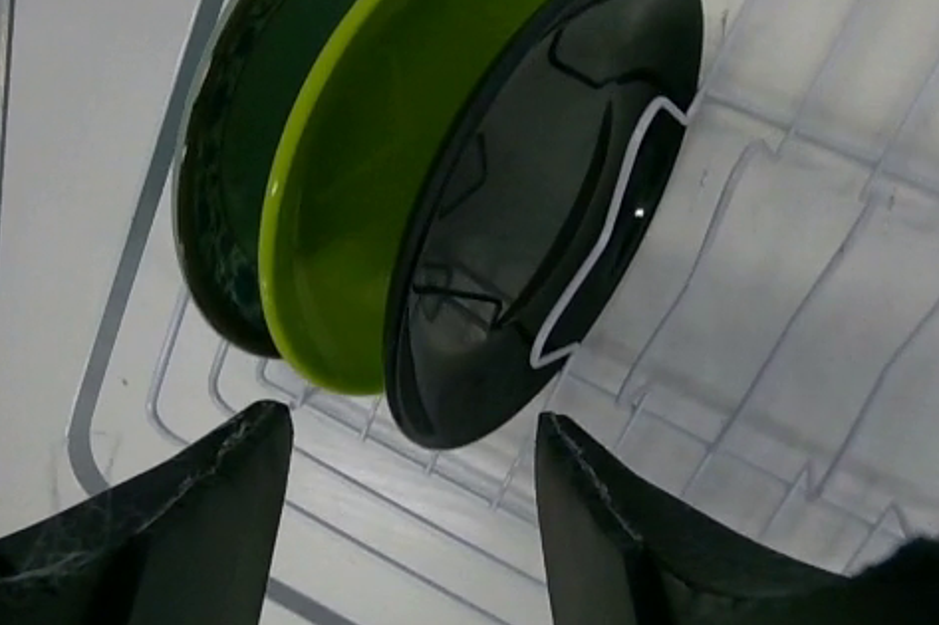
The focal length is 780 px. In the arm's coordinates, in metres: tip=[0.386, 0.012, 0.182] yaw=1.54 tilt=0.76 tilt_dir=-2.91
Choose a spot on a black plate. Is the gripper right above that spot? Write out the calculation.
Black plate: at (554, 104)
Spot straight below the gripper: (480, 360)
Gap right in the picture ≈ 0.020 m
Gap up in the picture ≈ 0.068 m
Picture right, in the arm's axes = (cos(yaw), sin(yaw)) = (cos(1.54), sin(1.54)) = (0.031, 1.000)
Picture up, in the arm's axes = (-sin(yaw), cos(yaw)) = (-1.000, 0.031)
Move = gap right × picture right + gap up × picture up = 0.020 × (0.031, 1.000) + 0.068 × (-1.000, 0.031) = (-0.067, 0.022) m
Target = tip + move = (0.386, 0.012) + (-0.067, 0.022) = (0.319, 0.034) m
Distance to move = √((-0.067)² + 0.022²) = 0.071 m
Lined up (within 0.02 m)? 0.071 ≥ 0.02, so no
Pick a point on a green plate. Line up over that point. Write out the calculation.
Green plate: at (396, 72)
Spot straight below the gripper: (480, 360)
Gap right in the picture ≈ -0.018 m
Gap up in the picture ≈ 0.074 m
Picture right, in the arm's axes = (cos(yaw), sin(yaw)) = (cos(1.54), sin(1.54)) = (0.031, 1.000)
Picture up, in the arm's axes = (-sin(yaw), cos(yaw)) = (-1.000, 0.031)
Move = gap right × picture right + gap up × picture up = -0.018 × (0.031, 1.000) + 0.074 × (-1.000, 0.031) = (-0.075, -0.016) m
Target = tip + move = (0.386, 0.012) + (-0.075, -0.016) = (0.311, -0.004) m
Distance to move = √((-0.075)² + (-0.016)²) = 0.077 m
Lined up to begin with (within 0.02 m)? 0.077 ≥ 0.02, so no
